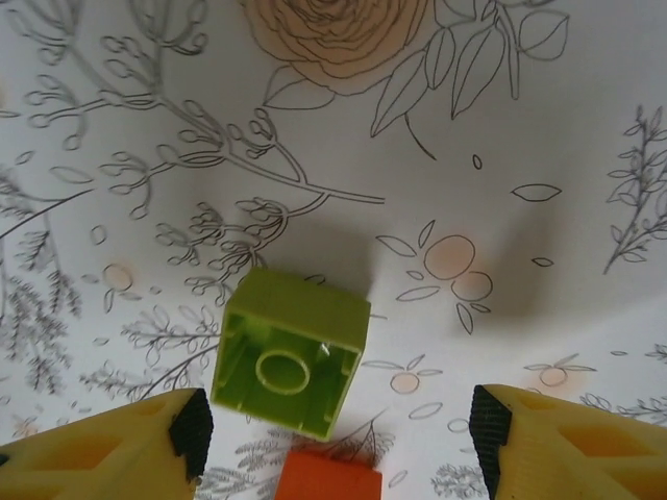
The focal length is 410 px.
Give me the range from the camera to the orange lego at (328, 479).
Approximately 12.7 cm.

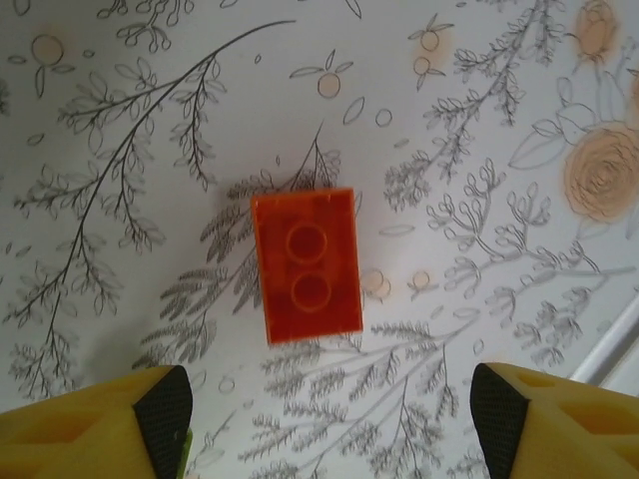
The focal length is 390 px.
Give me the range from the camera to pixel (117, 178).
Approximately 13.0 cm.

